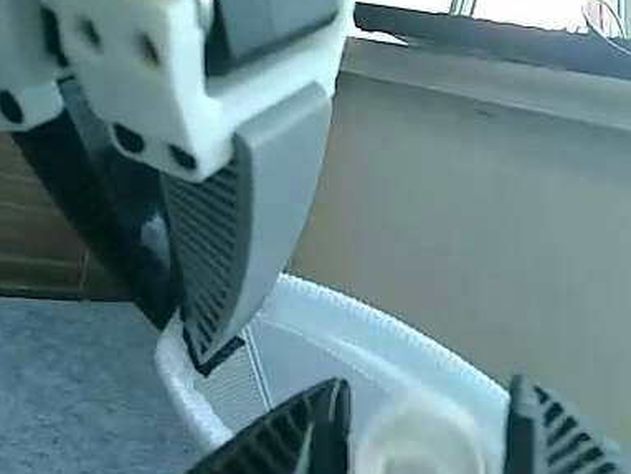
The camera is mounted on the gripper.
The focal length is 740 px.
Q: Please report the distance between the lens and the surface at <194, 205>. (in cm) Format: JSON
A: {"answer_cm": 14.3}
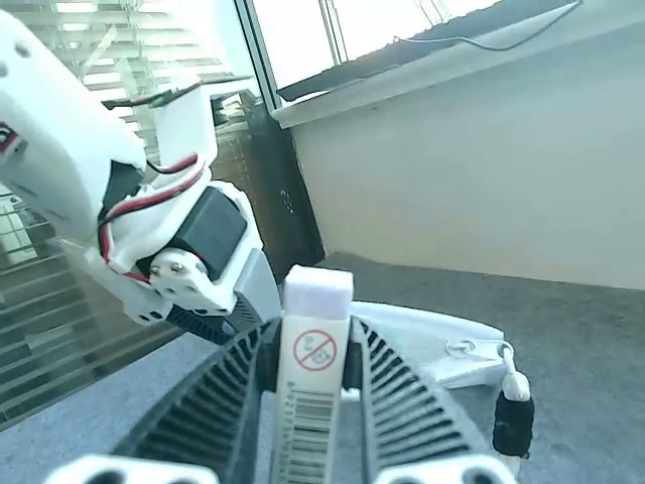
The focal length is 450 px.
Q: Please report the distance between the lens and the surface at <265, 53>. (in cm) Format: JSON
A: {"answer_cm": 73.4}
